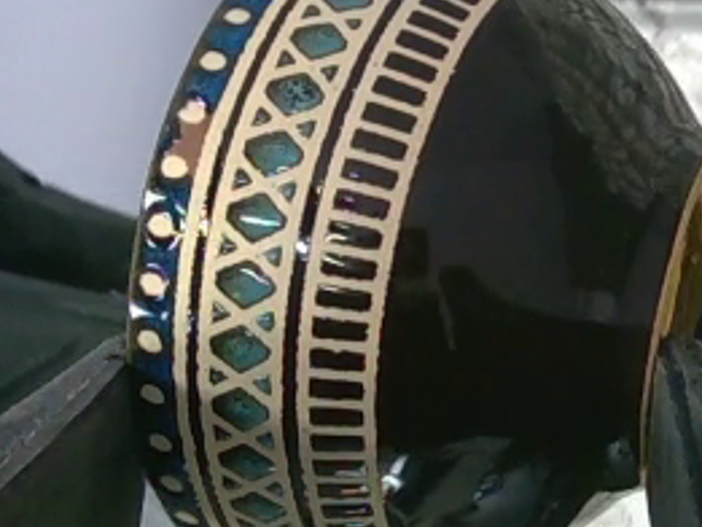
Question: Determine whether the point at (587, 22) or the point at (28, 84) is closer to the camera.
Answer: Pretty sure it's the point at (587, 22).

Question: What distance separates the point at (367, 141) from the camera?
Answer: About 12.1 cm from the camera.

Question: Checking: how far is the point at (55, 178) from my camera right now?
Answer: It's 72.5 cm away.

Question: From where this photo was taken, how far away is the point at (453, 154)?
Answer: Somewhere near 12.3 cm.

